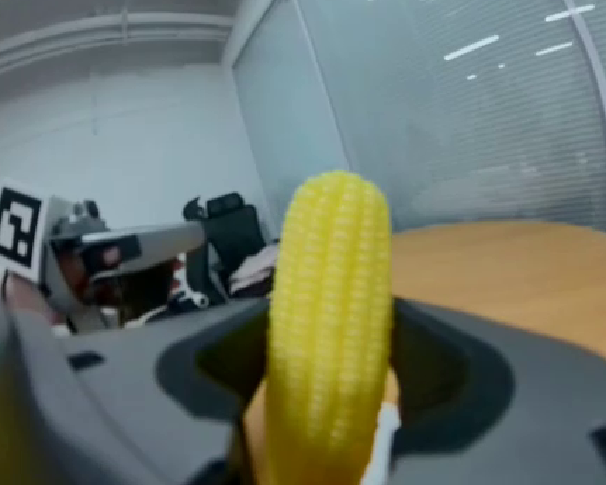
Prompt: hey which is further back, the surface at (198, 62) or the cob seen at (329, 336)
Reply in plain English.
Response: The more distant is the surface at (198, 62).

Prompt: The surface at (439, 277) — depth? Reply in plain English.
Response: That's 1.5 feet.

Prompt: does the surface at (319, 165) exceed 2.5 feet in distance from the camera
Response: Yes

